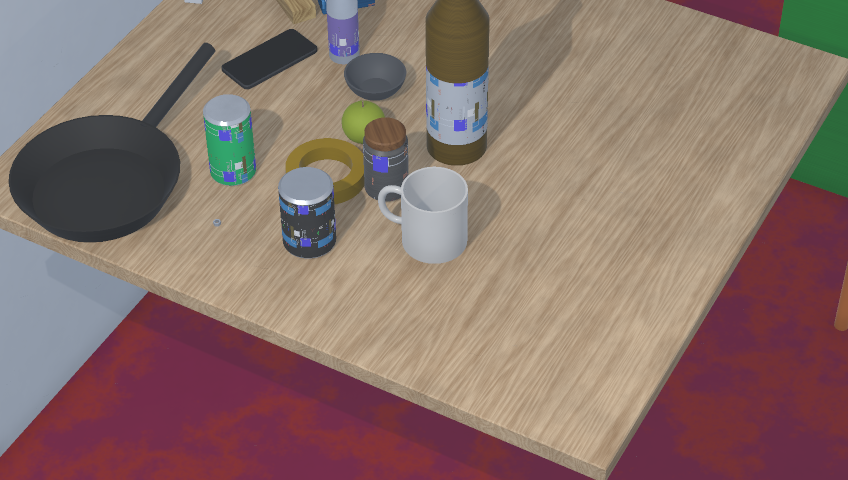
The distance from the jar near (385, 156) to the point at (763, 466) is 4.0 ft.
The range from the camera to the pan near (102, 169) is 8.9 ft.
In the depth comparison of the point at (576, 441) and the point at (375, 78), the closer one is the point at (576, 441).
